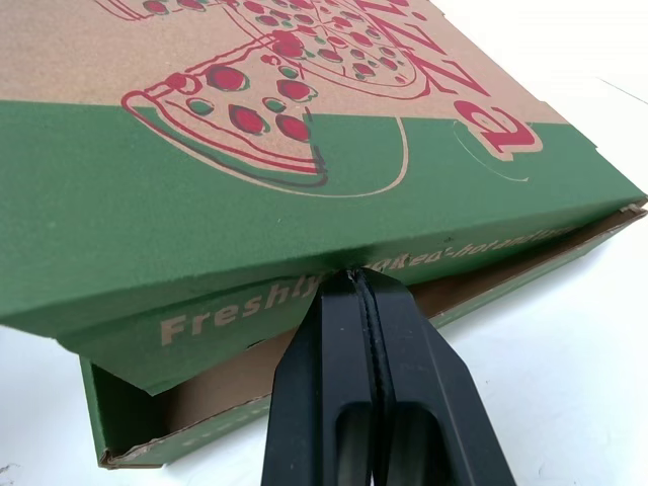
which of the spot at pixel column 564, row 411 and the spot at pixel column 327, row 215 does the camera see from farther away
The spot at pixel column 564, row 411.
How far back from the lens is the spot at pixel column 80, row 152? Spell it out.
Seven centimetres.
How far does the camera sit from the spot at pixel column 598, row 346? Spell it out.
Seventeen centimetres.
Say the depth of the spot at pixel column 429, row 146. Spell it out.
Twelve centimetres.
